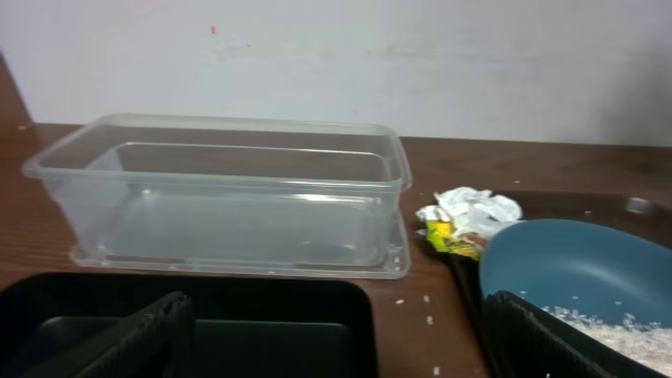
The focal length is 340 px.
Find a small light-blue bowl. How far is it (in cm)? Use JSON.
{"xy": [574, 266], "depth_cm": 32.0}
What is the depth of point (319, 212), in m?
0.289
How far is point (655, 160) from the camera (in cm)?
56.9
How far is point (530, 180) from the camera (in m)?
0.497
